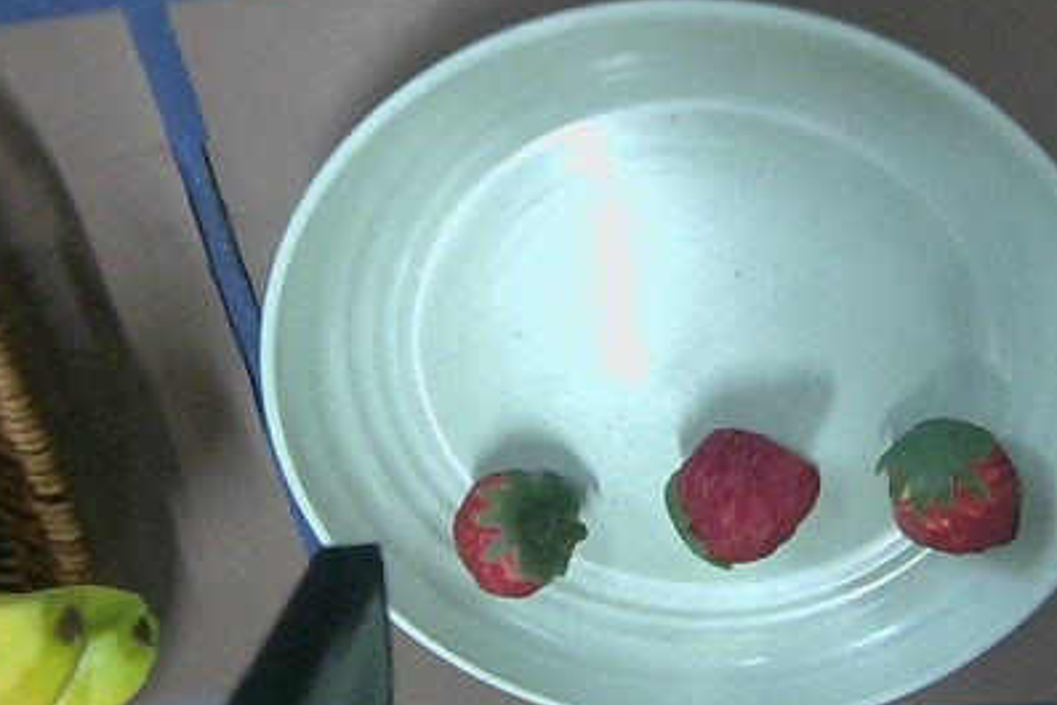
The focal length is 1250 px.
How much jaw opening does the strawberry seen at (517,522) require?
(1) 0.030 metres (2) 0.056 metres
(1) 0.030 metres

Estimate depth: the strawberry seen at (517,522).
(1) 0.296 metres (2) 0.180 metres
(1) 0.296 metres

